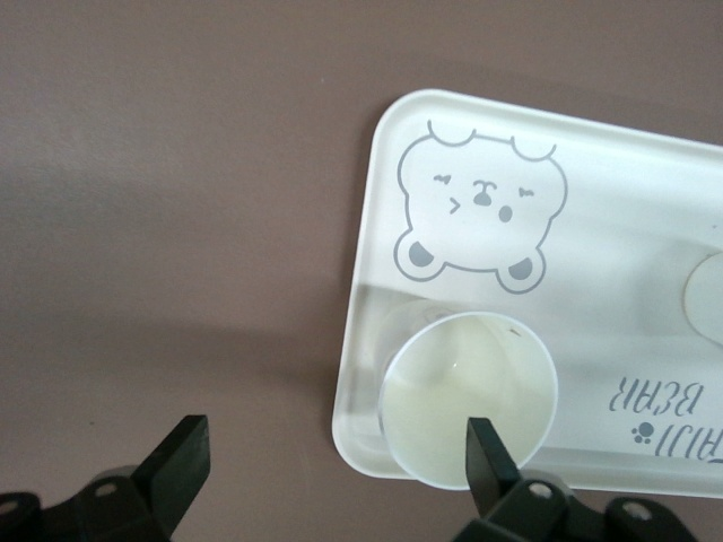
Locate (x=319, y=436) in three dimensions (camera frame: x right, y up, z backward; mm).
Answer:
(-27, -95, -259)

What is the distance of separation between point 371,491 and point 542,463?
11.1cm

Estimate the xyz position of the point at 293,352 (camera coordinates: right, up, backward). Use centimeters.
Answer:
(-4.1, -4.4, -25.1)

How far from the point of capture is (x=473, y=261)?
0.256m

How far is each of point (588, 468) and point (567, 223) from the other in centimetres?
15.9

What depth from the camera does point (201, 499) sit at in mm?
254

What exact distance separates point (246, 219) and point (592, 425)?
0.250m

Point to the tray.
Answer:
(610, 226)

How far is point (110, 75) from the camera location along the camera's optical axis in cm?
22.1

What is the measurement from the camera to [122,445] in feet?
0.802

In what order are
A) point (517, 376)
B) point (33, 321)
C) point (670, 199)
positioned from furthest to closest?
point (670, 199) → point (33, 321) → point (517, 376)

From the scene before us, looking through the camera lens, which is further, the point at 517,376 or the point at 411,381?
the point at 411,381

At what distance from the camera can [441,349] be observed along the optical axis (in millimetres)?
258

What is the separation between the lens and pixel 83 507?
10.1 cm

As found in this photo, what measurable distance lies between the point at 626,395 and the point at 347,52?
27.0 centimetres

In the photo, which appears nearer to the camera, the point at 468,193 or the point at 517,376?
the point at 517,376

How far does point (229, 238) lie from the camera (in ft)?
0.782

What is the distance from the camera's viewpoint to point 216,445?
0.251 meters
